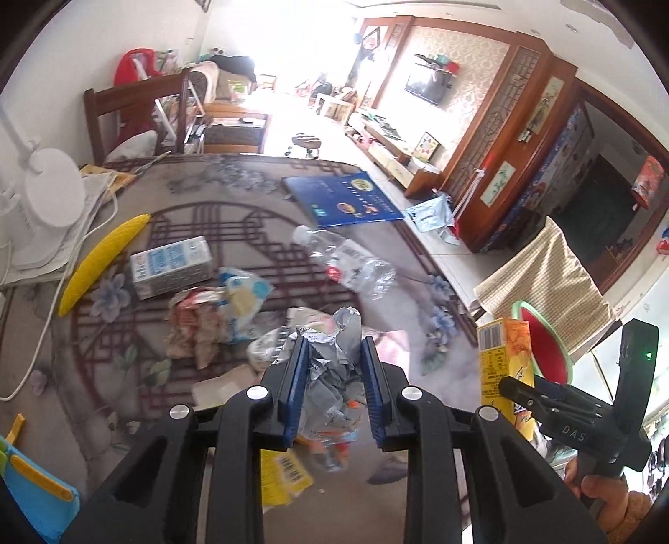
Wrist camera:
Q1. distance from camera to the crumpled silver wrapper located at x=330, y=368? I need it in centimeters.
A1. Estimated at 11.3 centimeters.

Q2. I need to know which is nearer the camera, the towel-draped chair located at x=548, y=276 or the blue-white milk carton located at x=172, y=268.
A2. The blue-white milk carton is closest.

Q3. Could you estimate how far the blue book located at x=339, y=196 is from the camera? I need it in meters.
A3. I'd estimate 0.564 meters.

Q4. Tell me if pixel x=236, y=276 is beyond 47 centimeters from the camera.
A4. no

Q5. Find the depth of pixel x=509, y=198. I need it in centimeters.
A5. Pixel x=509, y=198 sits about 186.6 centimeters away.

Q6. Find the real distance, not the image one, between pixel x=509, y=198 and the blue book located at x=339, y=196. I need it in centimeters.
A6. Approximately 213.0 centimeters.

